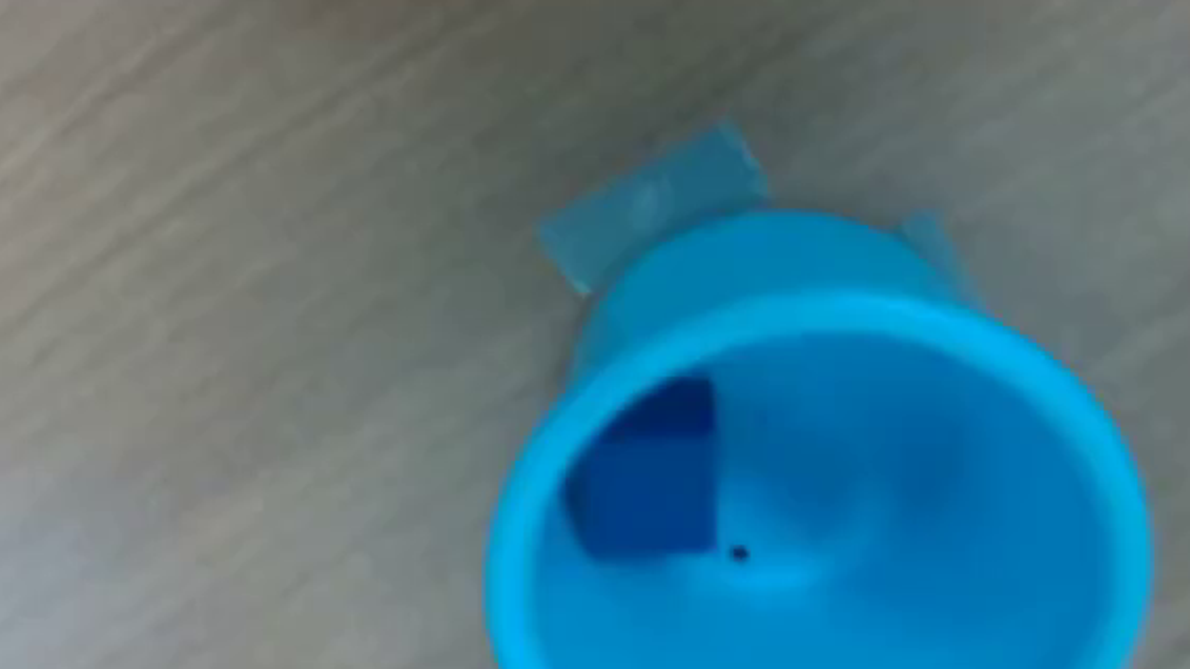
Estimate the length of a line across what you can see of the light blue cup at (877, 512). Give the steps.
Physical size: about 9.5 cm
Edges: (497, 512), (1144, 512)
Size in the image = 1144 - 497 = 647 px
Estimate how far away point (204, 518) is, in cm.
27.6
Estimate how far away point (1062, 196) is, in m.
0.25
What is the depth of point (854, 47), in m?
0.24
